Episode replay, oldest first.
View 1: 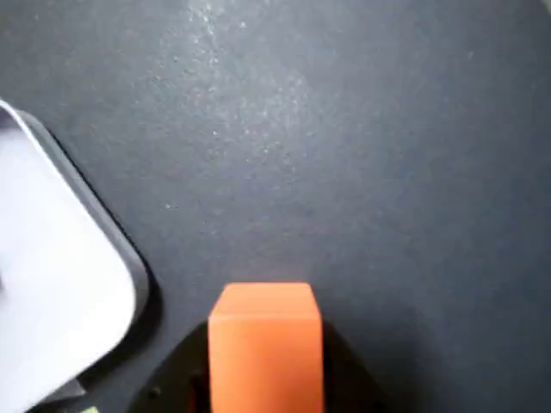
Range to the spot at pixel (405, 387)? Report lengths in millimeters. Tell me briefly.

Roughly 117 mm.

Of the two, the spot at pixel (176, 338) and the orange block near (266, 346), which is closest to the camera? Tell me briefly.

The orange block near (266, 346) is closer to the camera.

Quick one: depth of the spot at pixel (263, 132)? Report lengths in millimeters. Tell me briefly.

Maybe 107 mm.

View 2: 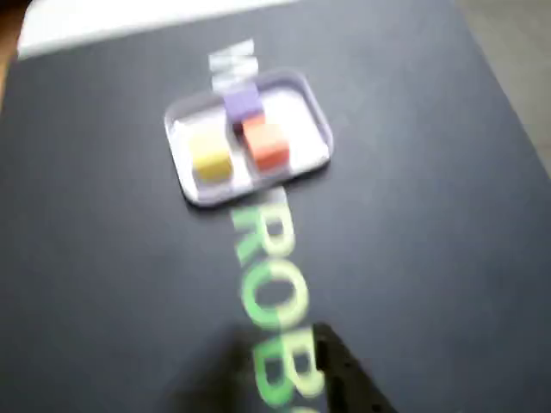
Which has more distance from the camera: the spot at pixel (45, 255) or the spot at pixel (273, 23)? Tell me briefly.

Probably the spot at pixel (273, 23).

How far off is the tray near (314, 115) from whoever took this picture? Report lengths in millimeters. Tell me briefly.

About 235 mm.

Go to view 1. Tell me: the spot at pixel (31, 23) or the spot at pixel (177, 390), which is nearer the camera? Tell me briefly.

The spot at pixel (177, 390), it seems.

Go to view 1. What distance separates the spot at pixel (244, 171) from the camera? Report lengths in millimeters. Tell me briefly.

Depth: 109 mm.

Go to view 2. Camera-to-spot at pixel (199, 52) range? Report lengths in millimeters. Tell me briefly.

Approximately 250 mm.

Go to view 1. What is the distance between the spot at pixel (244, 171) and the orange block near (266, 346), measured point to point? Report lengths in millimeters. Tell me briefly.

approx 58 mm

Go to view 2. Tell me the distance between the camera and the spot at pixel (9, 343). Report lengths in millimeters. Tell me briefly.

184 mm or so.

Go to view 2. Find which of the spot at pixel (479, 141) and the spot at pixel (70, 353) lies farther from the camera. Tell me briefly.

I think the spot at pixel (479, 141).

